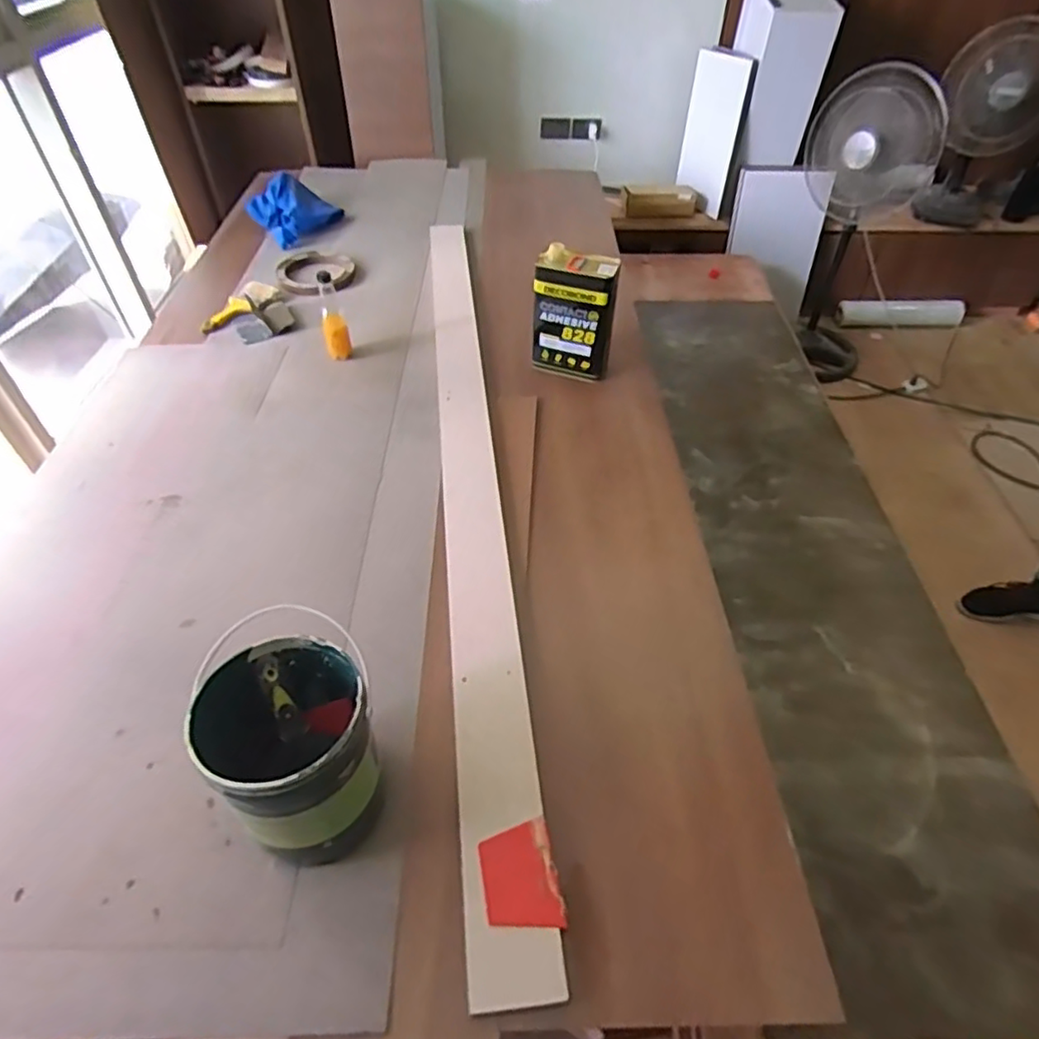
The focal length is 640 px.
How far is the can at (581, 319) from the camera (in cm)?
136.3
